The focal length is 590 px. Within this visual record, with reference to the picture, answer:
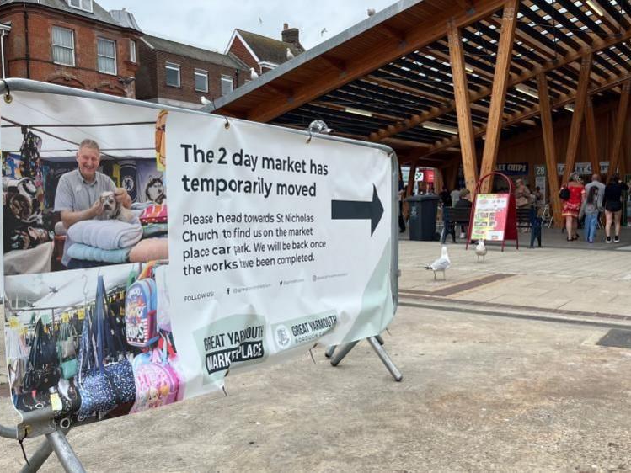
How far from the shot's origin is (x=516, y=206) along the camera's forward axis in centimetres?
1546

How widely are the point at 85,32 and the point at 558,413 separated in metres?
31.4

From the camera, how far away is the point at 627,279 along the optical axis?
8.51m

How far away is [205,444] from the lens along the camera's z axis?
3.03m

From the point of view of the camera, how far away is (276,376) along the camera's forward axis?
165 inches

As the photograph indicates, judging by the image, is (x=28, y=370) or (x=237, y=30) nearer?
(x=28, y=370)

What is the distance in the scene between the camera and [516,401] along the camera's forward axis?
11.7 feet

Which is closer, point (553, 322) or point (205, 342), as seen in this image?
point (205, 342)

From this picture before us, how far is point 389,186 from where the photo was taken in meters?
4.16

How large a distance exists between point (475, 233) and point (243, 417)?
10564 millimetres

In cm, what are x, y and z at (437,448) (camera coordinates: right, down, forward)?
(60, 104, 290)

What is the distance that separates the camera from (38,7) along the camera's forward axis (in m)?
27.7

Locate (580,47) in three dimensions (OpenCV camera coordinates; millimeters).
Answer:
(8622, -6143, 19018)

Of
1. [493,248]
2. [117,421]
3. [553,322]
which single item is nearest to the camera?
[117,421]

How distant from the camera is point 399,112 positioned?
2336 centimetres

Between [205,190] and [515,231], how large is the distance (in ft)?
36.5

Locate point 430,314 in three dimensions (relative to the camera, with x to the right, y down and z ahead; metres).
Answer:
(1.22, 0.83, 6.27)

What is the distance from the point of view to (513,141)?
96.4 feet

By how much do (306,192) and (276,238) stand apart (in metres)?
0.37

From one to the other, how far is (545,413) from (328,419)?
4.05 feet

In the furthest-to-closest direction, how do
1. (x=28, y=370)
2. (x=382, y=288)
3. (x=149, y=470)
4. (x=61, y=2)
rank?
1. (x=61, y=2)
2. (x=382, y=288)
3. (x=149, y=470)
4. (x=28, y=370)

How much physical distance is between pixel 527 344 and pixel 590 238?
1112cm

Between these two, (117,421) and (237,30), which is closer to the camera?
(117,421)
